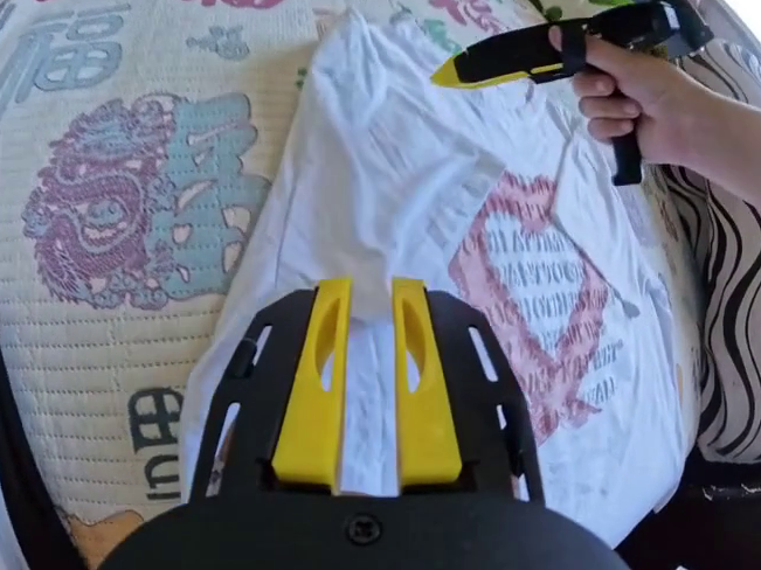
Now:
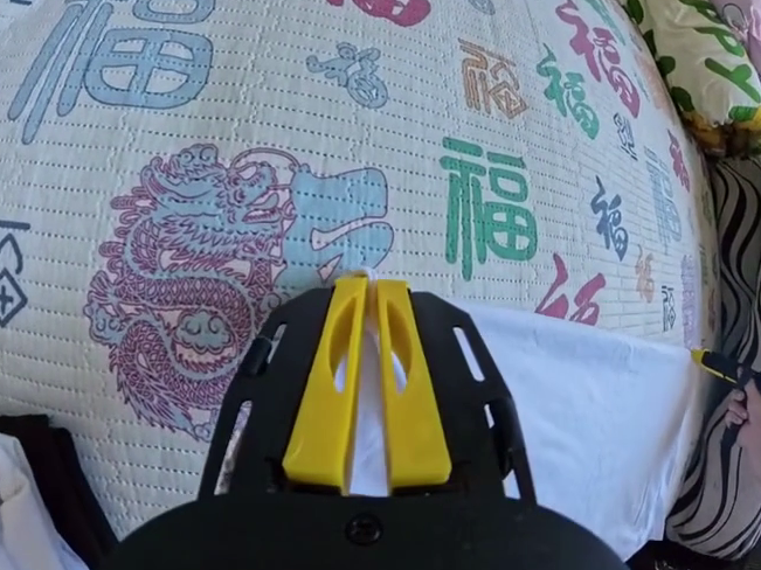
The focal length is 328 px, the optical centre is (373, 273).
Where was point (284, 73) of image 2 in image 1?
[170, 50]
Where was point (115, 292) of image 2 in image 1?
[45, 198]
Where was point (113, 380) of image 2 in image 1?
[36, 264]
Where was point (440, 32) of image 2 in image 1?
[295, 7]
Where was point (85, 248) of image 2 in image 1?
[28, 175]
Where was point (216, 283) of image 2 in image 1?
[116, 178]
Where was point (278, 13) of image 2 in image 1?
[166, 18]
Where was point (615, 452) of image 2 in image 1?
[583, 340]
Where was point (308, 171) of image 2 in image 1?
[186, 101]
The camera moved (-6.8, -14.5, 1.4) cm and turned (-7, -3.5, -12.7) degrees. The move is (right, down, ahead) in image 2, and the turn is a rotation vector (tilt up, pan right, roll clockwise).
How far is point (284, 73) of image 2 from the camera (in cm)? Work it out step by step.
In image 1: (170, 50)
Lens distortion: too large to triangulate
Estimated depth ≈ 21.6 cm
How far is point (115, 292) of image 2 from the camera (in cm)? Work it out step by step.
In image 1: (45, 198)
Lens distortion: too large to triangulate
Estimated depth ≈ 16.3 cm
